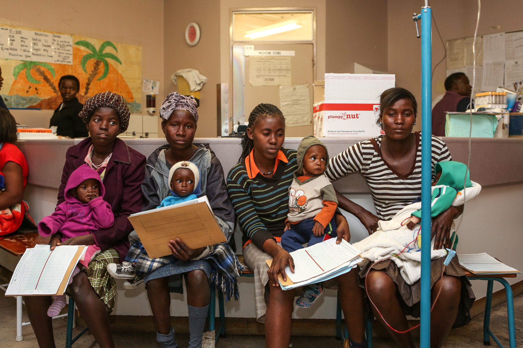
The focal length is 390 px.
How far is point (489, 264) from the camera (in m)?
1.754
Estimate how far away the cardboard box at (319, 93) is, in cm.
259.6
